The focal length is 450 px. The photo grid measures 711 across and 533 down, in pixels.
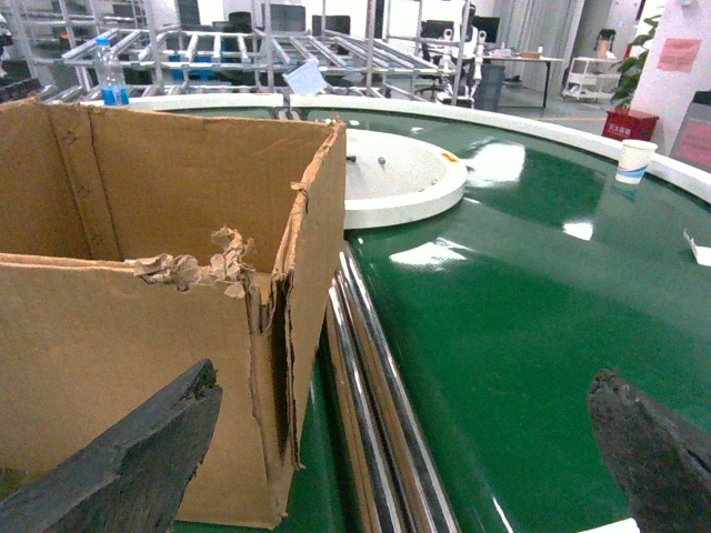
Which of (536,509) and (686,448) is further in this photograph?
(536,509)

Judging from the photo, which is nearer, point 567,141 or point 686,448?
point 686,448

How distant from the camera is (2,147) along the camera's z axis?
0.418 m

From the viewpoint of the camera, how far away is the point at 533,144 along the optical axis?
1.282 meters

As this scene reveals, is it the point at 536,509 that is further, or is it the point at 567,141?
the point at 567,141

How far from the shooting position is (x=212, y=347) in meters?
0.196

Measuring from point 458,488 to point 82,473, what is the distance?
317mm

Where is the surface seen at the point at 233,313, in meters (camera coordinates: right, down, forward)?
(-0.054, 0.016, 0.185)

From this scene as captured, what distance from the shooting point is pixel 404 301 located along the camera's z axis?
21.61 inches

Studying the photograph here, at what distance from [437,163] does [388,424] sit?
709mm

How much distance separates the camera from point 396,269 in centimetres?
61.4

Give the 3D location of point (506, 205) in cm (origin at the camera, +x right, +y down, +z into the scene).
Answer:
(27.1, -13.3, 84.4)

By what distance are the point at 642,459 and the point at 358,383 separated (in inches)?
13.60

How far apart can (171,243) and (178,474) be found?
0.507 meters

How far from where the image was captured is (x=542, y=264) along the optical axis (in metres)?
0.654

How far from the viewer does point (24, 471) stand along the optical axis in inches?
10.70

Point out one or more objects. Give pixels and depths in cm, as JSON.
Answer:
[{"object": "paper cup", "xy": [636, 159], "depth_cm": 98.3}, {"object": "box", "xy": [144, 278], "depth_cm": 17.8}]

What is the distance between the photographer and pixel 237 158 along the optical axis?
1.588 ft
